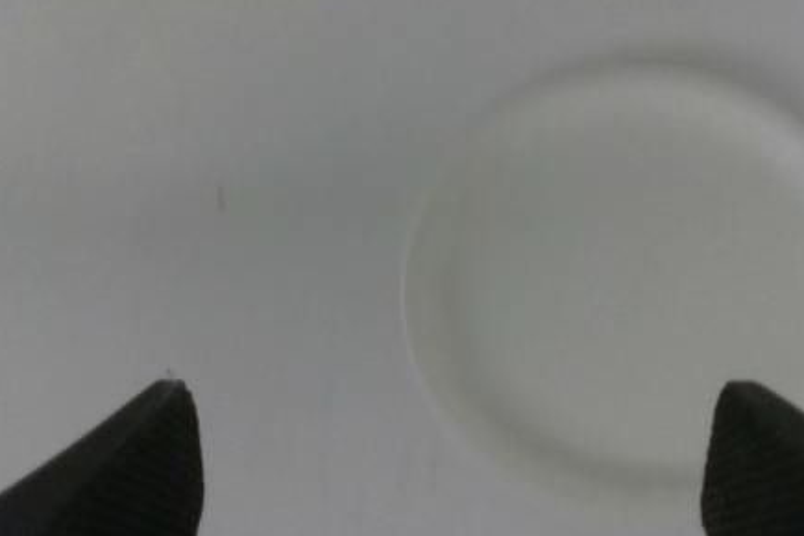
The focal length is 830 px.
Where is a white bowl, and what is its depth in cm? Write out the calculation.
Position in the image: (649, 268)
Opposite edges: (583, 483), (718, 78)
Size in pixels = √((718 − 583)² + (483 − 78)²) = 427 px
Actual size ≈ 17.6 cm
Depth = focal length × actual size / size in pixels = 830 × 17.6 / 427 = 34.2 cm
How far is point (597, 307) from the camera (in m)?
0.337
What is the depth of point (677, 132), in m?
0.351
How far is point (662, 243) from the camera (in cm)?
33.9
